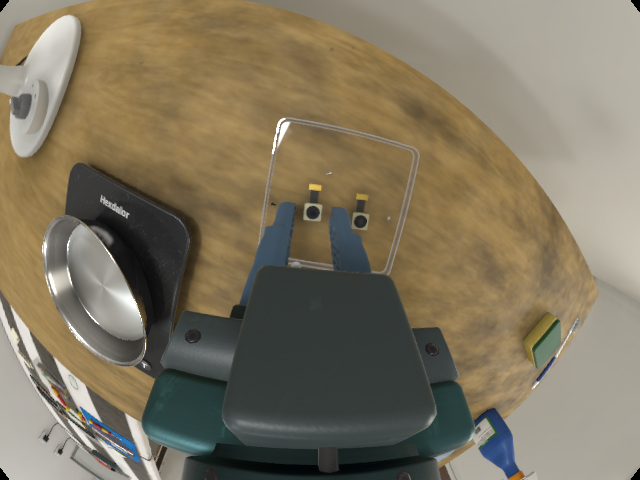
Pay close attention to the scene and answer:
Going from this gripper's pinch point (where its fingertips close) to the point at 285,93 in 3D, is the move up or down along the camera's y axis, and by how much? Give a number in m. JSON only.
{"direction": "up", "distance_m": 0.091}

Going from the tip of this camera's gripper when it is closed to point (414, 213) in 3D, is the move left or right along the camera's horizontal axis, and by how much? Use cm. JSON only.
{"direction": "right", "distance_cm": 8.3}

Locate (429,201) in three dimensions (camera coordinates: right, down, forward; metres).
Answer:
(0.091, -0.032, 0.181)

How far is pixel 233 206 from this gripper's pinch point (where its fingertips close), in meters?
0.063

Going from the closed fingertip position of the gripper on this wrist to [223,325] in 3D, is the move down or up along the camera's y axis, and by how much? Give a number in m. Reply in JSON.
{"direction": "down", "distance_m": 0.041}

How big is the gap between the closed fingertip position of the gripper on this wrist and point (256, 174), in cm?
5.3

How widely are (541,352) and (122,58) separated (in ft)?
2.137

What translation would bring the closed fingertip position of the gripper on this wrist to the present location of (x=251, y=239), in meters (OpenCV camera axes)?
(-0.049, 0.017, 0.015)

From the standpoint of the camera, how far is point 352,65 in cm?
14.7

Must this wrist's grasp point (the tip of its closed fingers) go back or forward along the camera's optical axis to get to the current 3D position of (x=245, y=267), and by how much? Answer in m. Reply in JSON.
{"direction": "forward", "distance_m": 0.021}

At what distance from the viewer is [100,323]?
0.551 ft

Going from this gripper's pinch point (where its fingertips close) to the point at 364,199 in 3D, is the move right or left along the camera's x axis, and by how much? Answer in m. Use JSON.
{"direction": "right", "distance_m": 0.039}

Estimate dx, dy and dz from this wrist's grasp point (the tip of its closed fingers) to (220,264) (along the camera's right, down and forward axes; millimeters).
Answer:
(-79, 38, 19)

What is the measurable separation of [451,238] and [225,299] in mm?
211

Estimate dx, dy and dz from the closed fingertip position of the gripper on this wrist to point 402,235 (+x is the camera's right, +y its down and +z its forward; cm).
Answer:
(7.4, 1.4, 2.0)

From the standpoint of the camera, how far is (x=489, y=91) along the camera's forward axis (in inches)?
17.51

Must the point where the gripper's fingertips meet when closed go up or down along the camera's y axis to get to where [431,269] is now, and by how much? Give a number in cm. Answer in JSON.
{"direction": "down", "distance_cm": 4.5}

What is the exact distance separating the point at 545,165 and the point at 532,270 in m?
0.701

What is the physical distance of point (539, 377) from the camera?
0.296m

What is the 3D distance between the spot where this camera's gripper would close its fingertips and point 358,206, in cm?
3.7
